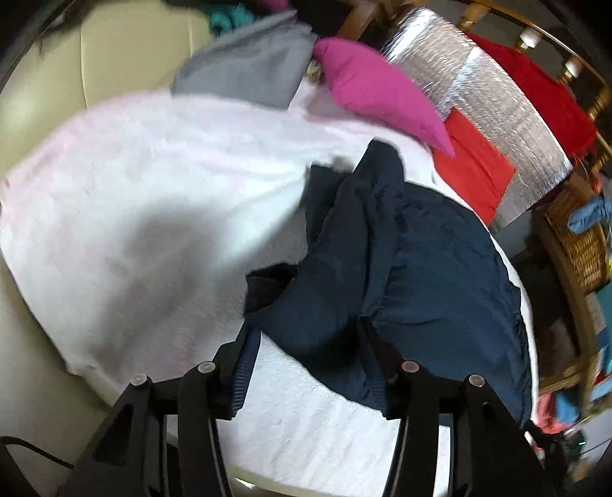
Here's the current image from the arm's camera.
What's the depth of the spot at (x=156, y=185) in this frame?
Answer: 17.8 centimetres
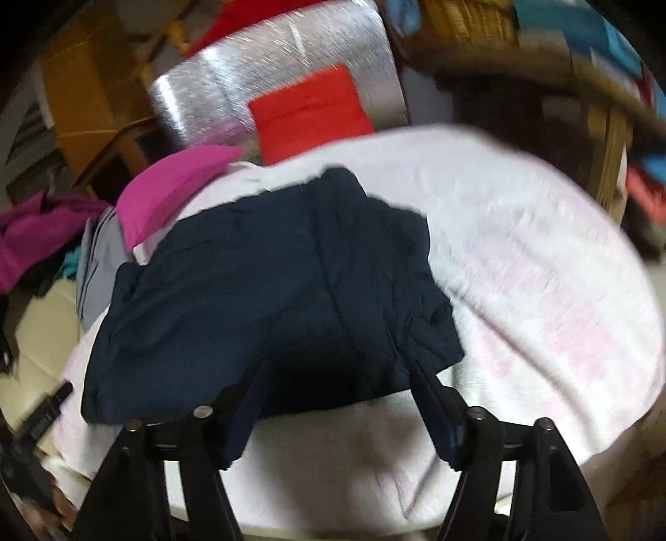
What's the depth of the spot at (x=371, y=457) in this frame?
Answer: 14.8 centimetres
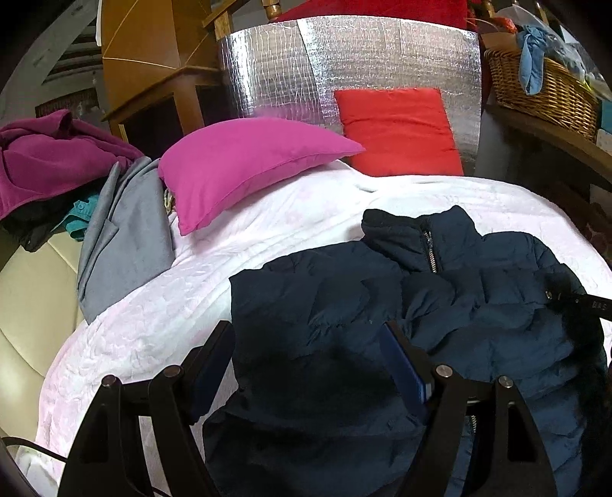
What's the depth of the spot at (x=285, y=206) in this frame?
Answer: 46.1 centimetres
